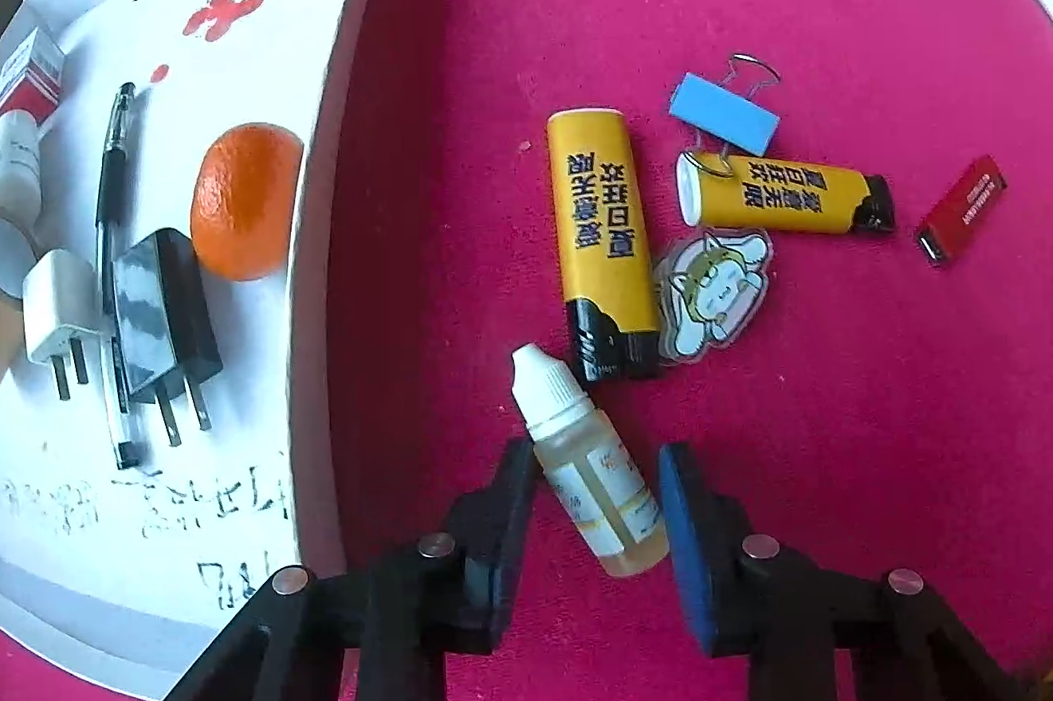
Suppose the blue binder clip located at [724, 113] gets packed so it sits right over the red lighter located at [964, 209]. In the photo, does the blue binder clip located at [724, 113] move right or left?
Answer:
Right.
After the blue binder clip located at [724, 113] and the red lighter located at [964, 209] trade places, the red lighter located at [964, 209] ends up on which side of where it started in the image, left or right?
Answer:
Left.
What sign is the white tray located at [314, 233]'s horizontal offset from centre if leftward counts as positive, negative or positive?
Answer:
Positive.
